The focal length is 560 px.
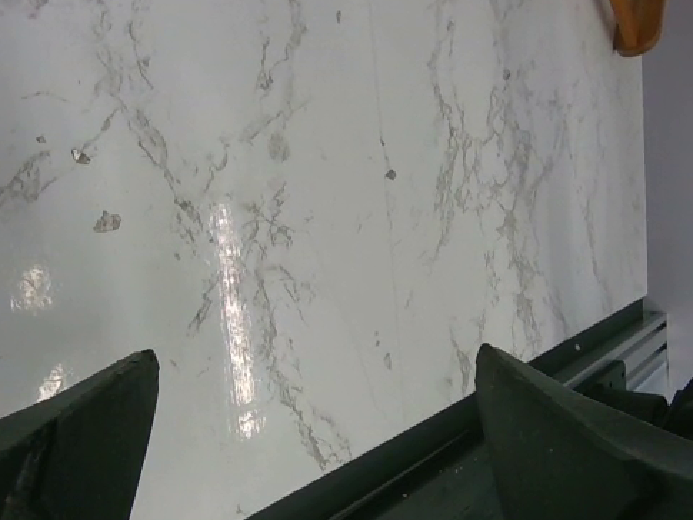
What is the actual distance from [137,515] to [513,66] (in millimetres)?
404

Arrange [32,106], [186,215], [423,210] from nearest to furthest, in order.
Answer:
[32,106]
[186,215]
[423,210]

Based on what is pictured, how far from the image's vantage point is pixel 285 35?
0.894 ft

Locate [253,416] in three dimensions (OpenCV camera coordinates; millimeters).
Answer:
(-43, 72, 253)

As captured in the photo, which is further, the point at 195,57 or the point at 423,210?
the point at 423,210

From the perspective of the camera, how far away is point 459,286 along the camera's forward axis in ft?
1.266

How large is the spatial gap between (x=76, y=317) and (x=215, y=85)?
0.114m

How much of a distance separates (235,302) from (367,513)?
0.518ft

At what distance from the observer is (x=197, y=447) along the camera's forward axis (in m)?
0.231

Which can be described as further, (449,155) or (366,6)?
(449,155)

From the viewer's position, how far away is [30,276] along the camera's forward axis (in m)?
0.185

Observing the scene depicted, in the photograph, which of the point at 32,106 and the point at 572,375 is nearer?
the point at 32,106

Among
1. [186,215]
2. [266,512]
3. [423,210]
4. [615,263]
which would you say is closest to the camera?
[186,215]

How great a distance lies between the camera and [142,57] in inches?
8.55

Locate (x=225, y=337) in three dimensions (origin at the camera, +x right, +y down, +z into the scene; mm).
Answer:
(-54, 34, 243)

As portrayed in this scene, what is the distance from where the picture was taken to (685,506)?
63 millimetres

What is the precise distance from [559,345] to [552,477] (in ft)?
1.480

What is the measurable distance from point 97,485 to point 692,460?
0.331ft

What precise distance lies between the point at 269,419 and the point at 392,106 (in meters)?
0.191

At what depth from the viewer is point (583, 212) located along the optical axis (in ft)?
1.822

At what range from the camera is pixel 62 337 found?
0.628 feet

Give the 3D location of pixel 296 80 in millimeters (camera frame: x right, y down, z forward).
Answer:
(-25, -87, 277)

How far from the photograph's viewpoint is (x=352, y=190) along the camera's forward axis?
0.306 meters
